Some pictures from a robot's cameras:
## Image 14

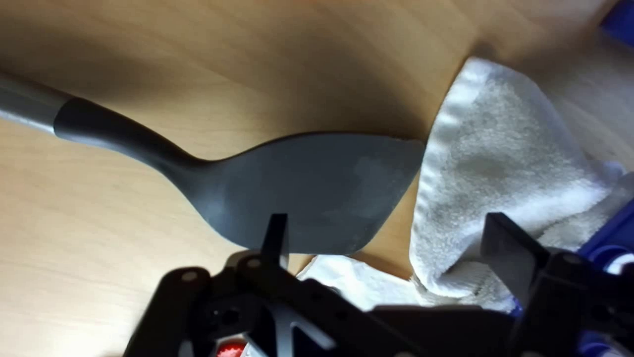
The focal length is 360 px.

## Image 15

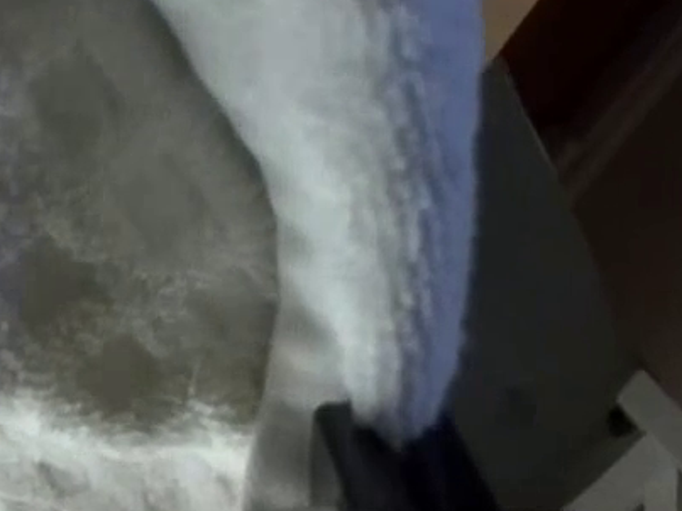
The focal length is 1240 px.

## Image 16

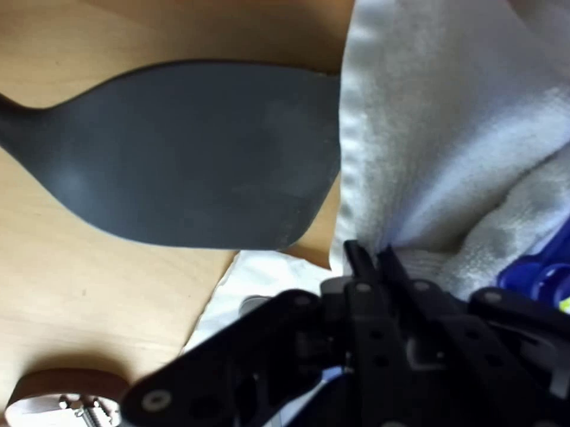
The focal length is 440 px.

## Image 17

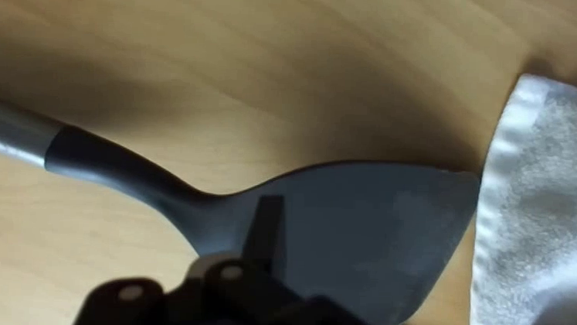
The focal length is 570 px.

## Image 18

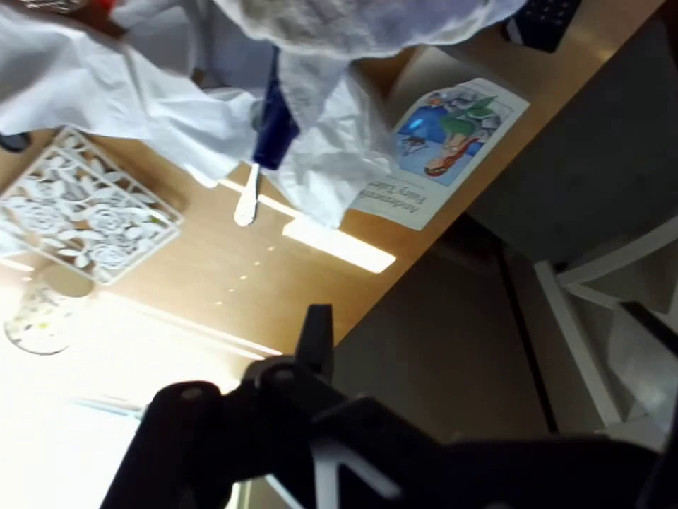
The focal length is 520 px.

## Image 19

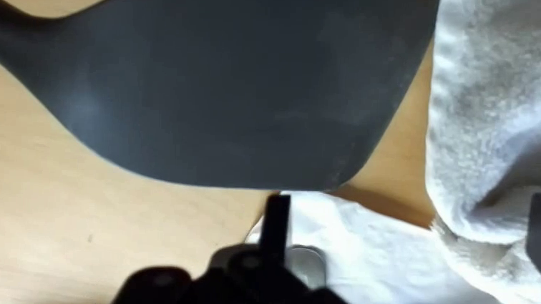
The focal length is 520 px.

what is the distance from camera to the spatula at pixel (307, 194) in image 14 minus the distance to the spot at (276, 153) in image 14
0.028 metres.
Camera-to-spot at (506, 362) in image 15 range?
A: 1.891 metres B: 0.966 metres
B
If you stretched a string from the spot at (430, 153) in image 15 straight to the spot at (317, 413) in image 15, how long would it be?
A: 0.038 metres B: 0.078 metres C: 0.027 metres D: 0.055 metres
A
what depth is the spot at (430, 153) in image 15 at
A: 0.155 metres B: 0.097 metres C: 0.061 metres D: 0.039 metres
A
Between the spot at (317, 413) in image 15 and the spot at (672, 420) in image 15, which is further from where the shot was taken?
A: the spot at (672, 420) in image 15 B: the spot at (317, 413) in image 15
A
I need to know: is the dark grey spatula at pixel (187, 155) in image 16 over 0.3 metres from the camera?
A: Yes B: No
B
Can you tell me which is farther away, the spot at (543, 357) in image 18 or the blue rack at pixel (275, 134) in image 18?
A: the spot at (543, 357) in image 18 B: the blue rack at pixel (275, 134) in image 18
A
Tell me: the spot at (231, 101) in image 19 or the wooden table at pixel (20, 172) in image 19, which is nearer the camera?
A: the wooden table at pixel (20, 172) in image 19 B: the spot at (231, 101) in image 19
B
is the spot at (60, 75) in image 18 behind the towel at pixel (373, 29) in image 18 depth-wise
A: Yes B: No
A
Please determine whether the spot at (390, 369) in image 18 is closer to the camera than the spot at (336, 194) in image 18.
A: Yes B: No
B
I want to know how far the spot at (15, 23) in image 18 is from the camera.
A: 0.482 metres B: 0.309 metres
A
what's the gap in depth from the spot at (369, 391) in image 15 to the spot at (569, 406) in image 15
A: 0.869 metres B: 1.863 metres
A
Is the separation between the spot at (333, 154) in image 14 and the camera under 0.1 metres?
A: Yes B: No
B
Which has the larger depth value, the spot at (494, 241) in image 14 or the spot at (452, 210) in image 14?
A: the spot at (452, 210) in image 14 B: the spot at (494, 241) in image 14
A
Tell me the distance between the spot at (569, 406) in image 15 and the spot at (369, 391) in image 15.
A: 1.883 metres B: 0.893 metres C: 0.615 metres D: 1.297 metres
B
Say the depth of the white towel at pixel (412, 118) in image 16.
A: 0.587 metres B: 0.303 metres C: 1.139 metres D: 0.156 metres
D
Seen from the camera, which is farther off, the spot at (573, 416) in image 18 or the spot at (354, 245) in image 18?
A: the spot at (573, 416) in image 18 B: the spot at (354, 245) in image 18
A
